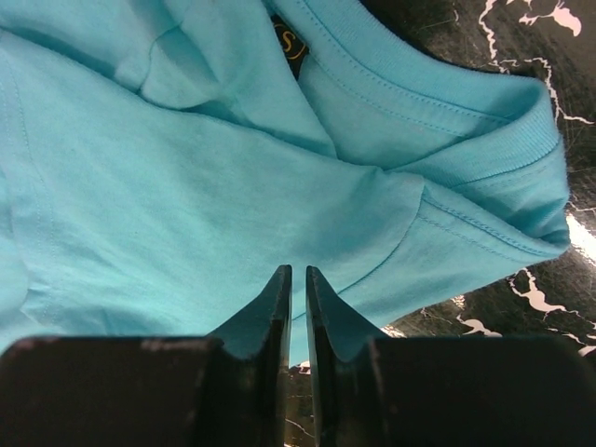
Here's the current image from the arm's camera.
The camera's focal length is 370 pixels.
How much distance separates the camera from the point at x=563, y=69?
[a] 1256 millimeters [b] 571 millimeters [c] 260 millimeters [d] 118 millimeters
d
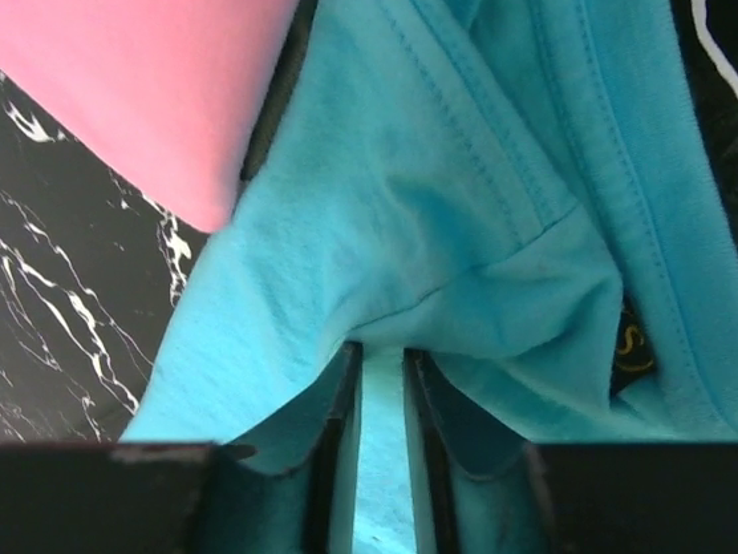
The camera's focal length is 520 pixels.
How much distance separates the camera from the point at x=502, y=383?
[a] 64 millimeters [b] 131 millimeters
b
